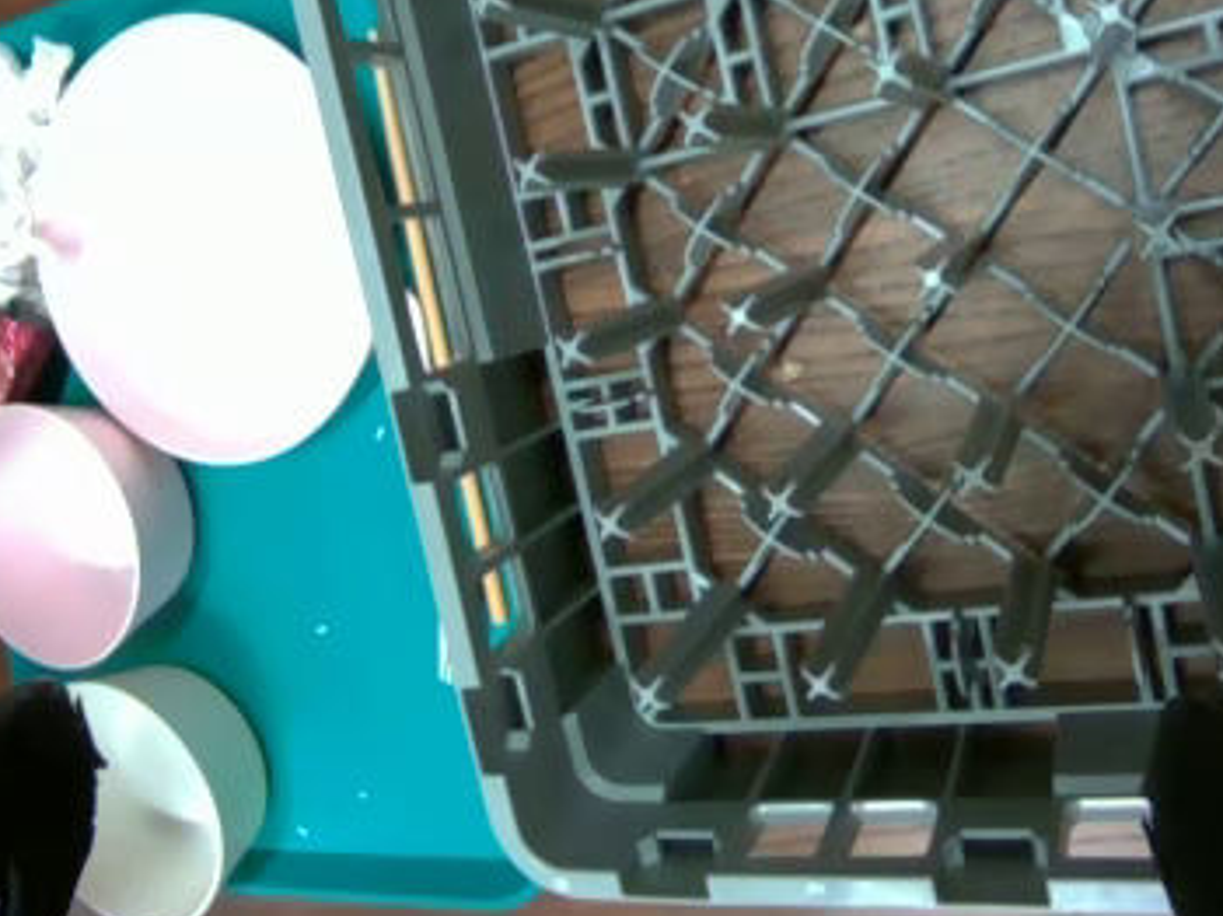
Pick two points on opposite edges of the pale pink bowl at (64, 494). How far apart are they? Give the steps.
Real size ≈ 11.7 cm
Opposite edges: (69, 410), (69, 669)
Apparent size = 669 - 410 = 259 px
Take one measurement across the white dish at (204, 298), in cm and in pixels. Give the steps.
Real size ≈ 18.2 cm
Opposite edges: (139, 27), (244, 458)
Apparent size = √((244 - 139)² + (458 - 27)²) = 444 px
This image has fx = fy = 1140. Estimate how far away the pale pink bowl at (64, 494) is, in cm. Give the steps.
Depth = focal length × real size / apparent size = 1140 × 11.7 / 259 = 51.5 cm
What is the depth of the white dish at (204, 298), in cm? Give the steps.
Depth = focal length × real size / apparent size = 1140 × 18.2 / 444 = 46.7 cm
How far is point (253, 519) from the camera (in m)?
0.504
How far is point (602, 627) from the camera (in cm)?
41.7
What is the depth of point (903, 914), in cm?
41.1
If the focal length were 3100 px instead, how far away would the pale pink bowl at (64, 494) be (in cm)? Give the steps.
Depth = focal length × real size / apparent size = 3100 × 11.7 / 259 = 140.0 cm
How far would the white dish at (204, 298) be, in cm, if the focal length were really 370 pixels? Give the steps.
Depth = focal length × real size / apparent size = 370 × 18.2 / 444 = 15.2 cm
